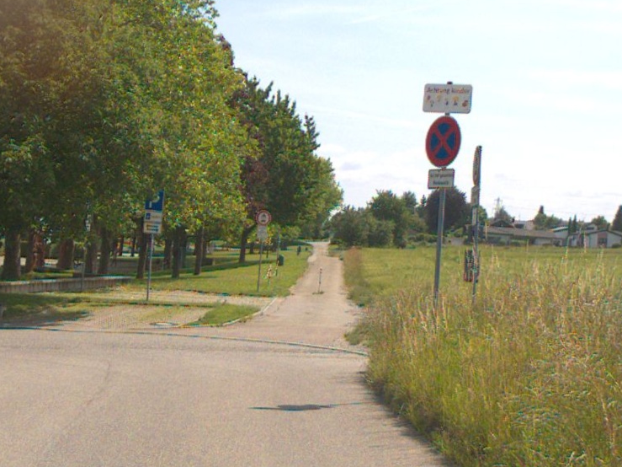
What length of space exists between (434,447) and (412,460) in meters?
0.92

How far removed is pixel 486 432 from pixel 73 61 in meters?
28.3

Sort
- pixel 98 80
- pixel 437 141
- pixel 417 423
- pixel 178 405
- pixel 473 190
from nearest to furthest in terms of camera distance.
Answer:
pixel 417 423 < pixel 178 405 < pixel 437 141 < pixel 473 190 < pixel 98 80

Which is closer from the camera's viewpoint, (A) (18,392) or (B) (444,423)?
(B) (444,423)

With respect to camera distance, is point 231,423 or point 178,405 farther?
point 178,405

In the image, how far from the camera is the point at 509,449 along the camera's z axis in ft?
29.2

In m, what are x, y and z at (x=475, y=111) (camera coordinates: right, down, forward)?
(1.94, -1.36, 16.12)

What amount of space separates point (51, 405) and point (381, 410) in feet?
12.1

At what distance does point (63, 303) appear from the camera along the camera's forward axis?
41788 mm

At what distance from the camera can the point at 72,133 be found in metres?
38.1

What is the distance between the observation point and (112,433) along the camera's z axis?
12565 millimetres

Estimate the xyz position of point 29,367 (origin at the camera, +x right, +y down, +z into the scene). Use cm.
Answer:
(-449, 203, 2146)

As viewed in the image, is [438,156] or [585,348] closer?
[585,348]

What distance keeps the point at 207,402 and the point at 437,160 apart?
13.0 ft

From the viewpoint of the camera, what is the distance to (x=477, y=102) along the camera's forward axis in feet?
52.5

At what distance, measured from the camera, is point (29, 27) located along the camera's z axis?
3862 centimetres

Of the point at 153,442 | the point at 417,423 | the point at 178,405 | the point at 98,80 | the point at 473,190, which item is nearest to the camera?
the point at 153,442

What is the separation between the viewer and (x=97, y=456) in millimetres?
11165

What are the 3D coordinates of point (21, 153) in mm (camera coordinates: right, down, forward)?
(-7417, -1941, 34631)

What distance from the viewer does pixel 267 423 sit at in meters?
13.5

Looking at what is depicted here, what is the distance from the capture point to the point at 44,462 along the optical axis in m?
10.7

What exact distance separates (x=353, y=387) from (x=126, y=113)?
68.1 feet

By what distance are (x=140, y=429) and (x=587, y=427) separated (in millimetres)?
5787
